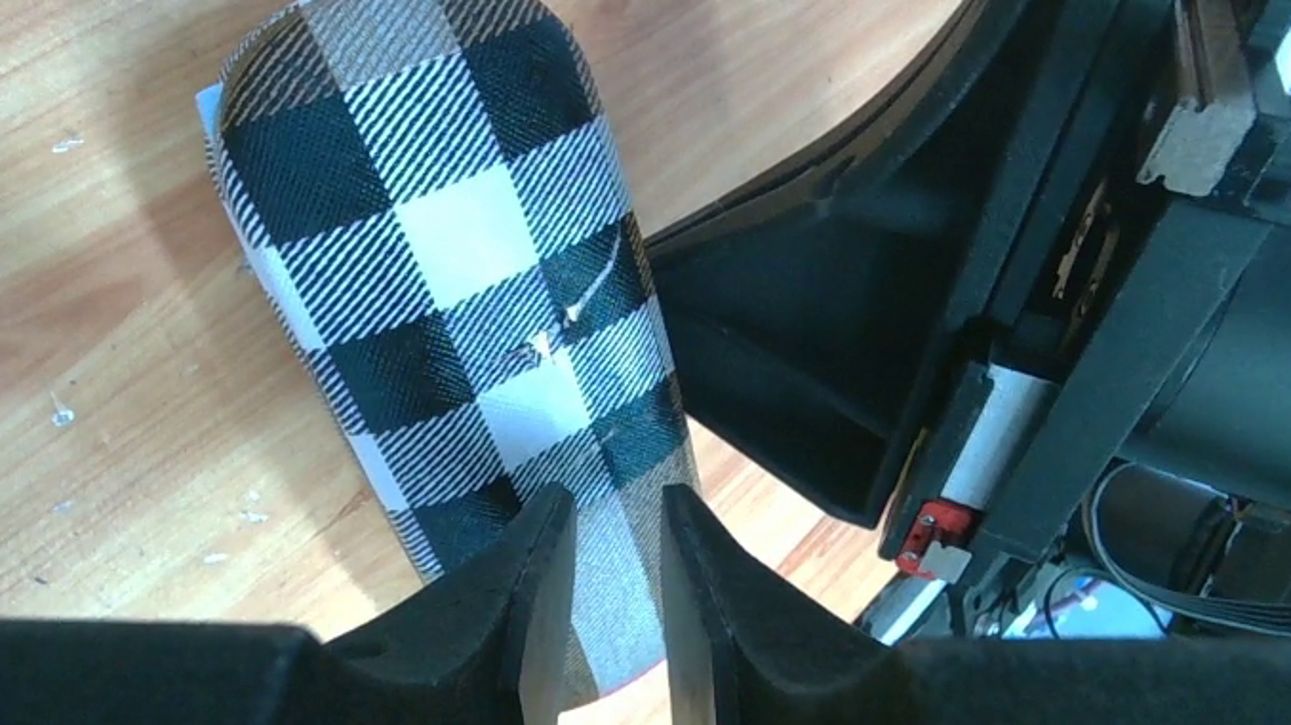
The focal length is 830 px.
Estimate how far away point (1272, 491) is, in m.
0.117
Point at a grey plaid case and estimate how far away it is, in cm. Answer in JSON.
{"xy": [416, 170], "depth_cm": 11.6}
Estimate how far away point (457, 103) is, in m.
0.116
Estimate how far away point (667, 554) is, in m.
0.126
